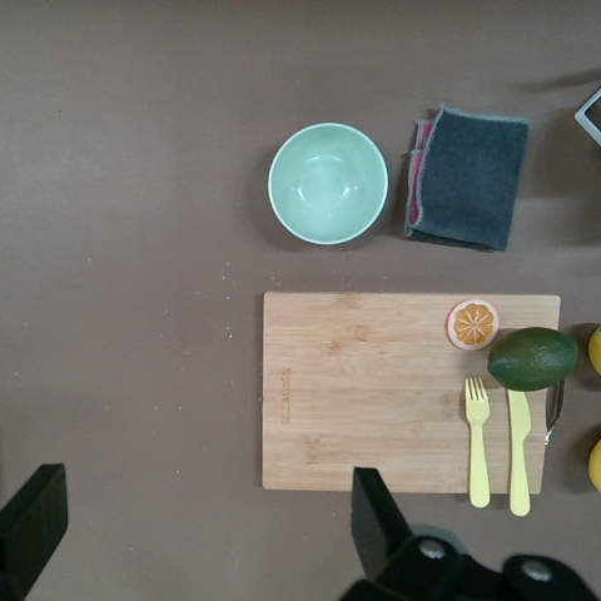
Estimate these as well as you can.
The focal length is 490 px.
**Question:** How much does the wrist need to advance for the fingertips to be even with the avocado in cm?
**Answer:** 31.8 cm

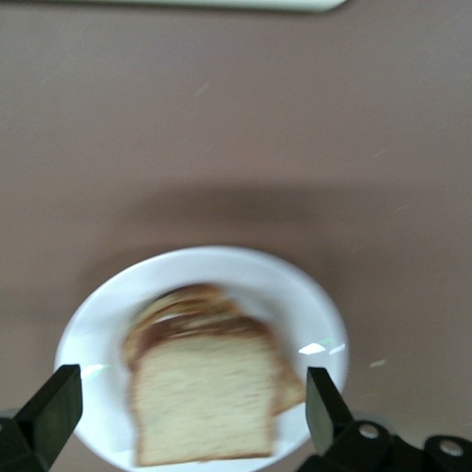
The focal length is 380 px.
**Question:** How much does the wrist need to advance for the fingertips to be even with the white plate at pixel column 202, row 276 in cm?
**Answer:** 12.0 cm

